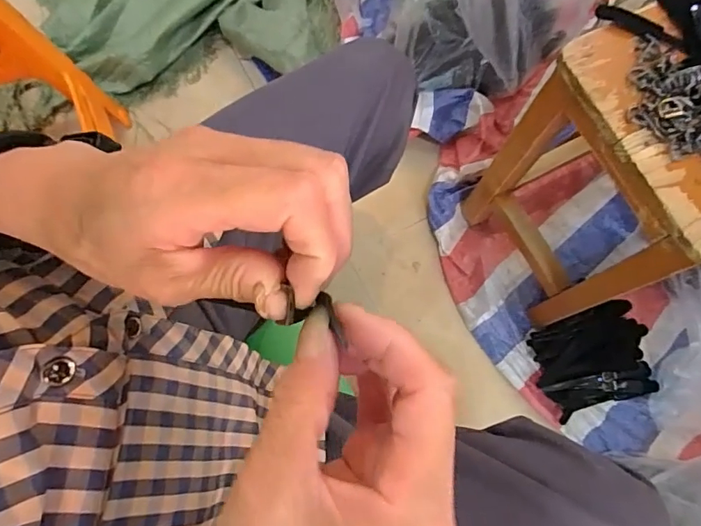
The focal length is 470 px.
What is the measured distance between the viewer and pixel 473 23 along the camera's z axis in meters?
0.67

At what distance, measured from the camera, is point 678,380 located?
2.241 ft

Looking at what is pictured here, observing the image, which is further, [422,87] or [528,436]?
[422,87]

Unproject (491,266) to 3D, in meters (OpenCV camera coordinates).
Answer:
(0.224, 0.006, 0.747)

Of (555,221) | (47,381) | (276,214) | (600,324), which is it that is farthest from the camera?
(555,221)

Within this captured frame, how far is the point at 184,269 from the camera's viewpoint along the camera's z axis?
0.17 m

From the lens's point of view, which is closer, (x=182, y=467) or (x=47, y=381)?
(x=47, y=381)

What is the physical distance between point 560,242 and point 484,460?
0.54 metres

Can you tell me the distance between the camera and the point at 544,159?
72.0cm

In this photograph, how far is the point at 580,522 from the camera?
30.2 cm

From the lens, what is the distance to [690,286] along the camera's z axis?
65.7 cm

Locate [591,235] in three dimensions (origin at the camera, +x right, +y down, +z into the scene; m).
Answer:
(0.403, -0.045, 0.784)

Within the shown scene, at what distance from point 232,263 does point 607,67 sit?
1.310 feet

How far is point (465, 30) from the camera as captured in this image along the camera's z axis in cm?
67.5

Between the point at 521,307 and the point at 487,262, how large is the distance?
92mm

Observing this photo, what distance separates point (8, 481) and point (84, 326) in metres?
0.07

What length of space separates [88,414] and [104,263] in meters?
0.08

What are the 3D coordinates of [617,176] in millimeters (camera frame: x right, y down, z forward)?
(240, -77, 421)

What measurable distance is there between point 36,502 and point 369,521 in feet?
0.43

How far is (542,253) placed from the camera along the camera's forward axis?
662mm

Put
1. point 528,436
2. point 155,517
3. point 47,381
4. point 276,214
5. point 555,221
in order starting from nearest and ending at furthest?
point 276,214, point 47,381, point 155,517, point 528,436, point 555,221

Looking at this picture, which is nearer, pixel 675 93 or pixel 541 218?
pixel 675 93

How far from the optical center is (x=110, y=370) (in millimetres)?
227
